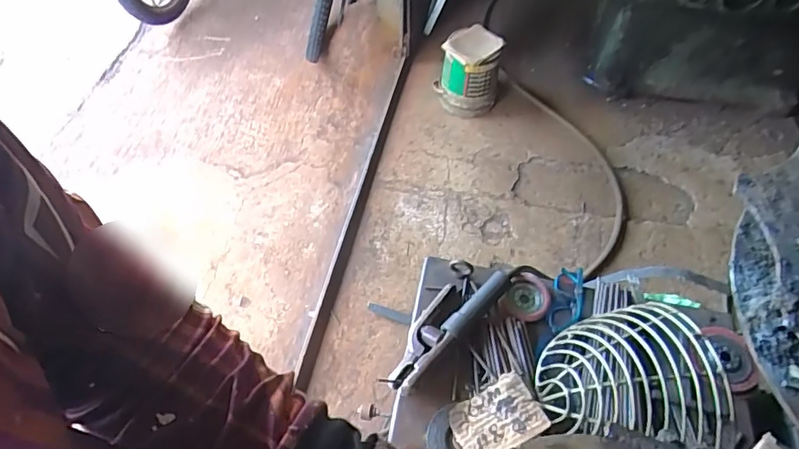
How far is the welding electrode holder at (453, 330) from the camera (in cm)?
78.6
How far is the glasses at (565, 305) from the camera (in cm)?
82.5
